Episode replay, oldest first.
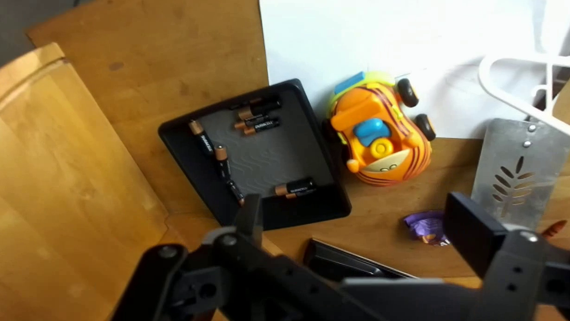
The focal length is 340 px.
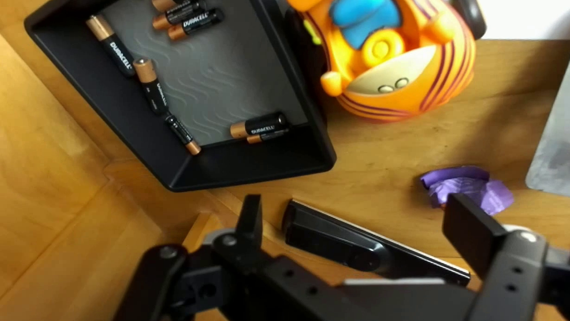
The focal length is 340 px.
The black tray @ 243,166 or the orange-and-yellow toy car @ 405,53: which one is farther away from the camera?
The black tray
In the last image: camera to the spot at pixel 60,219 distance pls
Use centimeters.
Around 36 centimetres
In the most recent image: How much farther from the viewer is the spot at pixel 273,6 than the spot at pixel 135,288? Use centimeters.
Around 11 centimetres
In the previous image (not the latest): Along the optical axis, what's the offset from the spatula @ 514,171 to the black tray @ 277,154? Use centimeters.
Around 12 centimetres
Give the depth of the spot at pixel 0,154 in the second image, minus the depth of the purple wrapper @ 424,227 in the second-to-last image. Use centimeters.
-11 centimetres
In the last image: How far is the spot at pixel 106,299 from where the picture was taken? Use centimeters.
Around 39 centimetres
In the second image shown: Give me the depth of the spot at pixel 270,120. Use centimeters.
Around 28 centimetres
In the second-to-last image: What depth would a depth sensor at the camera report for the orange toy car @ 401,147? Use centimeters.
Around 32 centimetres
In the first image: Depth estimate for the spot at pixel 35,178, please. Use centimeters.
Around 36 centimetres
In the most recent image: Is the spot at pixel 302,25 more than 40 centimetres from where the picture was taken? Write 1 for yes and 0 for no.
0
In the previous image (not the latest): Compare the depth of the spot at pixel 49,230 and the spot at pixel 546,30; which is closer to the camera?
The spot at pixel 546,30
